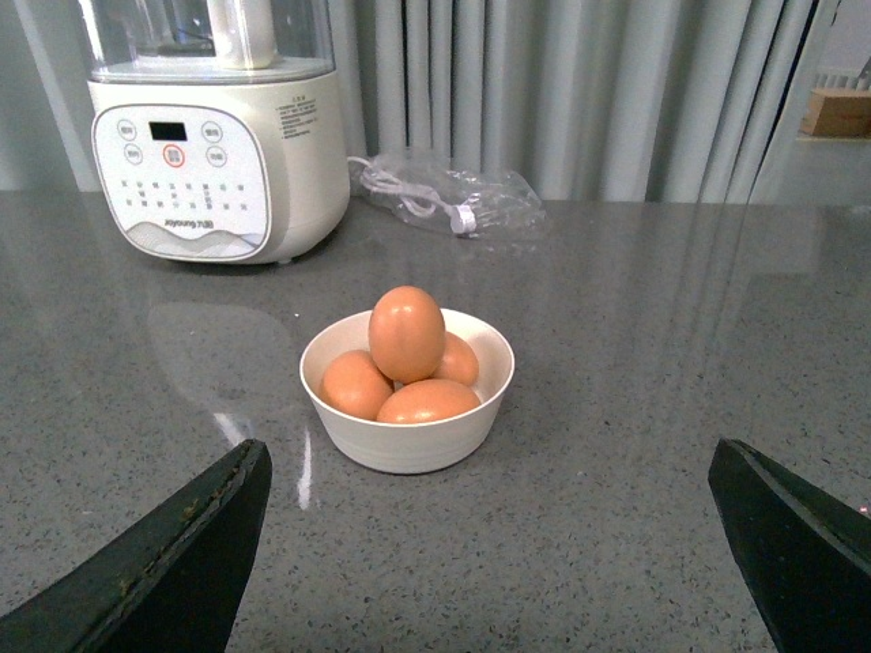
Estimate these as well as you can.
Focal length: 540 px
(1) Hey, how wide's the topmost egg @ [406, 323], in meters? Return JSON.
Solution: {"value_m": 0.041}
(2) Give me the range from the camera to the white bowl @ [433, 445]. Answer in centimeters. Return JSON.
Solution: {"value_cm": 27.0}
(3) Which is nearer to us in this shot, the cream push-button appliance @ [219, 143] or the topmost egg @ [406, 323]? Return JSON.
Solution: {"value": "topmost egg"}
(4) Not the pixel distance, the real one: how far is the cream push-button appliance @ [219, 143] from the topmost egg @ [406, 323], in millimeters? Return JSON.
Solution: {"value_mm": 263}
